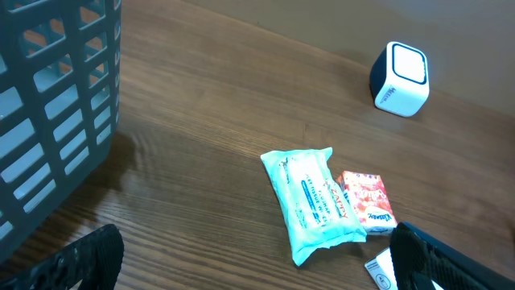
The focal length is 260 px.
- Suppose you drive the end effector forward by 79 mm. Would you still come up short of the teal foil packet @ (320, 220)?
- yes
- Does reaching the teal foil packet @ (320, 220) mean moving the hand left or right? Reply in plain English.
- I'm going with right.
